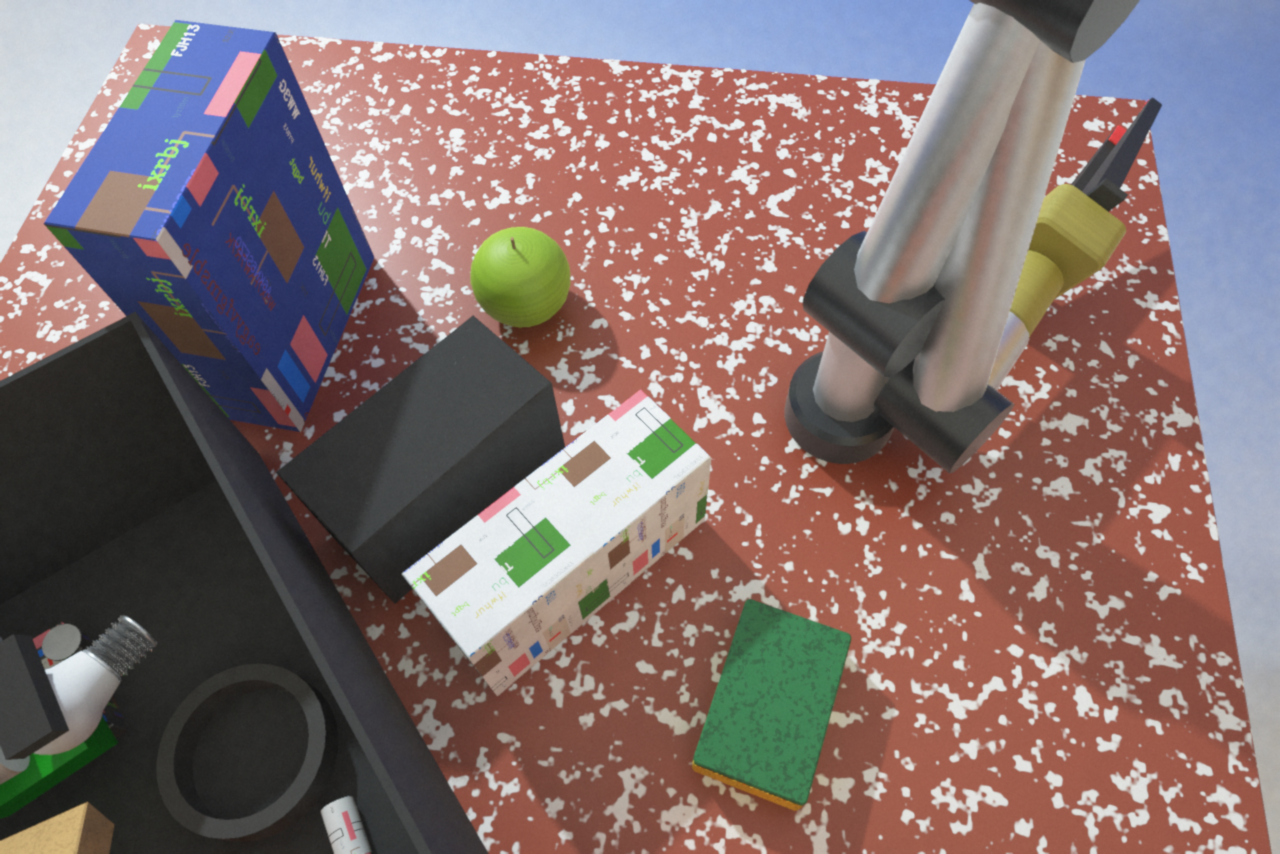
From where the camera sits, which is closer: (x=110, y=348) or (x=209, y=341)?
(x=110, y=348)

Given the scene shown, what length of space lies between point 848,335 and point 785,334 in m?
0.17

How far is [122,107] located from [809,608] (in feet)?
1.62

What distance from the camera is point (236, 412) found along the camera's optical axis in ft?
2.10

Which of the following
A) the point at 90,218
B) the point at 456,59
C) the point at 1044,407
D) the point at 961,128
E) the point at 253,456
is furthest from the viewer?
the point at 456,59

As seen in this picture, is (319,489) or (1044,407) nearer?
(319,489)

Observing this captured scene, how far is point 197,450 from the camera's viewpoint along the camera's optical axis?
0.59 m

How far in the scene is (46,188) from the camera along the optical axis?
2.500 feet

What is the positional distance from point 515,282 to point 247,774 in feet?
1.14

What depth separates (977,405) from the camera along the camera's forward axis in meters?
0.55

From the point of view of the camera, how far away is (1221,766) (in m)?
0.53

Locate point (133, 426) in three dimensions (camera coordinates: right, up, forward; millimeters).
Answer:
(-300, 0, 545)

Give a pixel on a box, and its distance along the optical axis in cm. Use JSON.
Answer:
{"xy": [428, 453], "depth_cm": 53.4}

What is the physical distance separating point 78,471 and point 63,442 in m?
0.03

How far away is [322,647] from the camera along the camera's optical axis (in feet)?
1.35

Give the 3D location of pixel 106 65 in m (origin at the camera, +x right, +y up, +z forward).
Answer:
(-0.990, 0.671, 1.709)

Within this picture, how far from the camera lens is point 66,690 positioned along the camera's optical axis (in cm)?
46.3

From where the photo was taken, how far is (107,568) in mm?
600

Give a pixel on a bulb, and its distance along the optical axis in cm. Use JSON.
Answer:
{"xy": [94, 680], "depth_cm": 47.5}
